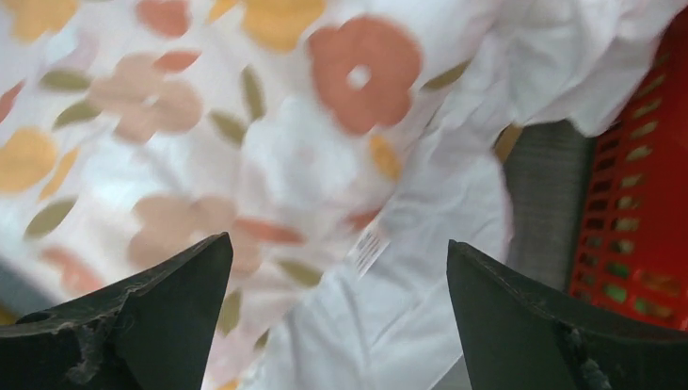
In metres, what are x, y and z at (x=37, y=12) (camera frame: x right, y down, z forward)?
(-0.186, -0.110, 0.246)

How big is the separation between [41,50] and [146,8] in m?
0.080

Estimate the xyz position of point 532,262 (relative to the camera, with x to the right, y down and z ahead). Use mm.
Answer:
(163, 59, 350)

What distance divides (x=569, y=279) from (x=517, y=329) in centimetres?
30.2

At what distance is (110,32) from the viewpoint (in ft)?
0.756

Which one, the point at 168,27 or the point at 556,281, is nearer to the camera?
the point at 168,27

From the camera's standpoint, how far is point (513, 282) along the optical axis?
98 mm

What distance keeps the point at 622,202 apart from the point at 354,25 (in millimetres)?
217

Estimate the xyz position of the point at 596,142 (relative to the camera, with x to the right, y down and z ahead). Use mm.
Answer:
(219, -45, 350)

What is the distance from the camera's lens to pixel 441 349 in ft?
0.821

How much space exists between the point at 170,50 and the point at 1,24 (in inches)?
5.09

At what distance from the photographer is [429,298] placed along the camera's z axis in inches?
9.99

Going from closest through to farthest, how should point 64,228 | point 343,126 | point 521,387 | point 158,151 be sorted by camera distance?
point 521,387 → point 343,126 → point 158,151 → point 64,228

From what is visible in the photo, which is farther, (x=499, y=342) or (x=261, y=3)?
(x=261, y=3)

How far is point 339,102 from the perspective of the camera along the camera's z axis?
0.196m

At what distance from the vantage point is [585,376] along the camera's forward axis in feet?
0.210

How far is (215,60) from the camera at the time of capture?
0.707 feet

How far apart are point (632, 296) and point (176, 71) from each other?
288 millimetres

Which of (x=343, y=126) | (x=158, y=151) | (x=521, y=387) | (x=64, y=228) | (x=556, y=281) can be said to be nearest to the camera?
(x=521, y=387)

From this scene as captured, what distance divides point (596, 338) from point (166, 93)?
0.225m

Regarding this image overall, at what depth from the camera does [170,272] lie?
103mm

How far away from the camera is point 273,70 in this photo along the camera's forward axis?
0.205 metres

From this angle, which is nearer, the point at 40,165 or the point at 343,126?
the point at 343,126
